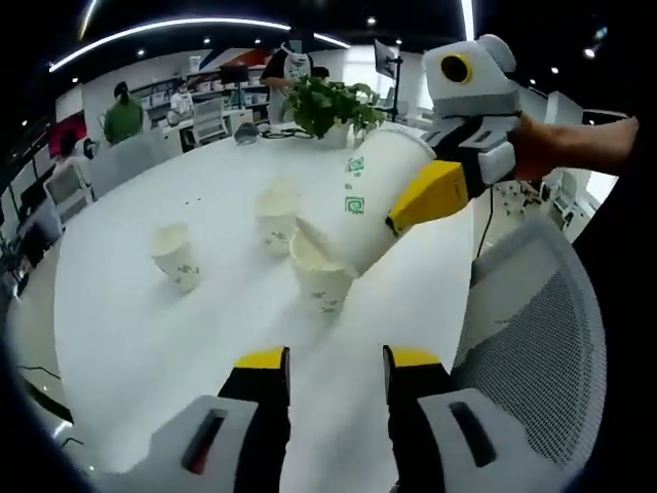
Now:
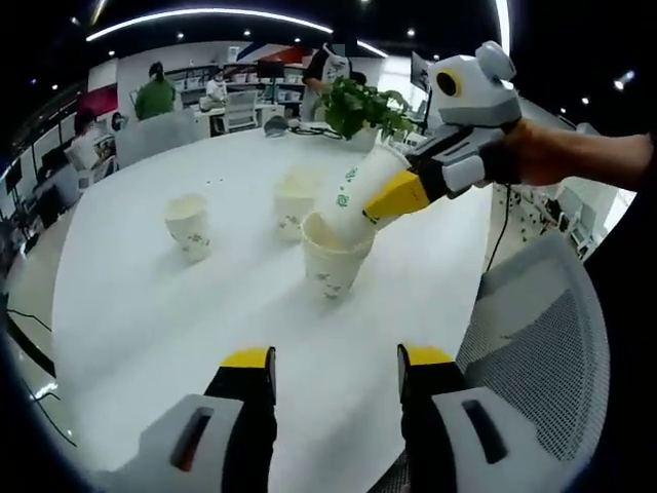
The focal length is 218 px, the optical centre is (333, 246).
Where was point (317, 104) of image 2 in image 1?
[286, 106]
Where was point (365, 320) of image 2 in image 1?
[364, 327]
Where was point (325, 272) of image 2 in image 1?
[321, 290]
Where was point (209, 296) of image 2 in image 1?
[208, 325]
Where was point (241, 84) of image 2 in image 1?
[207, 93]
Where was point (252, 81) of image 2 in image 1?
[216, 89]
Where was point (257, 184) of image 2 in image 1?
[235, 199]
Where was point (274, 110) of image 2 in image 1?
[242, 115]
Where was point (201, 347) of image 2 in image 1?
[211, 378]
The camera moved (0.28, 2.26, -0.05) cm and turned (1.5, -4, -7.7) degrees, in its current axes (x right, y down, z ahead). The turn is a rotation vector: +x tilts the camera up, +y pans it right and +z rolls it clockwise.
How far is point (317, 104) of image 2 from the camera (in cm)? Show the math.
Match in image 1: (286, 106)
Lens distortion: too large to triangulate
Depth by eye ~ 73.0 cm
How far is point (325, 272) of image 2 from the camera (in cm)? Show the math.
Match in image 1: (321, 290)
Lens distortion: small
Without the rotation = (321, 290) rotated by (-1.5, 4, 7.7) degrees = (330, 295)
Parallax in y = 295 - 272 = 23 px
Pixels from centre = 295 - 246 = 49 px
Depth = (focal length * move down - pixels from centre * move ahead) / parallax = (218 * 2.26 - 49 * (-0.05)) / 23 = (492.68 - (-2.45)) / 23 = 495.13 / 23 = 21.5 cm
